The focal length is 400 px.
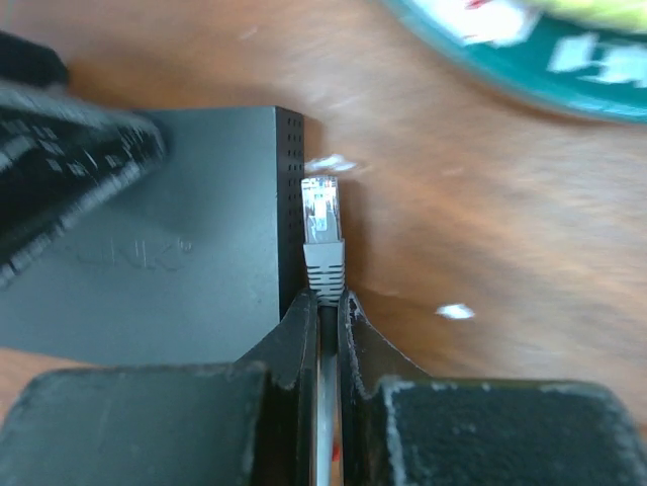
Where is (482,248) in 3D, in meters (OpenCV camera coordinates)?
(0.052, 0.000, 0.135)

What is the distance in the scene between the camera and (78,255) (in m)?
0.148

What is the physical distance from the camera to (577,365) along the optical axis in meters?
0.135

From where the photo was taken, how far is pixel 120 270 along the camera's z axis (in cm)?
14.5

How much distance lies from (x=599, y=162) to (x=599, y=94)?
32 mm

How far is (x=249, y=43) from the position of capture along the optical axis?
0.142m

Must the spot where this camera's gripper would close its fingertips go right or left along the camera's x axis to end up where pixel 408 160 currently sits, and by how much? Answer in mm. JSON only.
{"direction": "right", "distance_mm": 28}

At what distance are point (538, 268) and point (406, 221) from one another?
46mm

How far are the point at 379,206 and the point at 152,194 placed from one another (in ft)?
0.258

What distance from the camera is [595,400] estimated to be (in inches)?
1.26

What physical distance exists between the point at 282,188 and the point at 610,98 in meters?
0.091

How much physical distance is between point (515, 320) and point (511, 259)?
0.071 feet

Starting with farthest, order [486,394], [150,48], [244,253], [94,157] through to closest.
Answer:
[150,48], [244,253], [94,157], [486,394]

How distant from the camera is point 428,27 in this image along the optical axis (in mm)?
105

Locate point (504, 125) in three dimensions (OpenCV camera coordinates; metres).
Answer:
(0.055, -0.039, 0.126)

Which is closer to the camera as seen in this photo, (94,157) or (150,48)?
(94,157)

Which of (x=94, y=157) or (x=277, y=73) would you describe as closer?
(x=94, y=157)

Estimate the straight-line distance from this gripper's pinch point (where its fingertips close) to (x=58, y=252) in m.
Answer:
0.105

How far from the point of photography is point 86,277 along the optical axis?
0.491 ft

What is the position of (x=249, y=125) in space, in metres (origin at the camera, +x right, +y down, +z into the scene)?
(-0.025, -0.038, 0.122)

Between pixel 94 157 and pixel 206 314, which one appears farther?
pixel 206 314

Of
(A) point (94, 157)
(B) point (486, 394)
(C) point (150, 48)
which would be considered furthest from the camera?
(C) point (150, 48)

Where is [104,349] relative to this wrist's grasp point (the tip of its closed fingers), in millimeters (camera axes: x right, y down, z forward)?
(-88, 22, 5)

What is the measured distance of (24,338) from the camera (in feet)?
0.543

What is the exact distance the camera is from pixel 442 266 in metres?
0.140

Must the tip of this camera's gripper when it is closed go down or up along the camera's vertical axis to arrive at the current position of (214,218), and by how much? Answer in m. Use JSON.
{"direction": "up", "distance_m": 0.028}
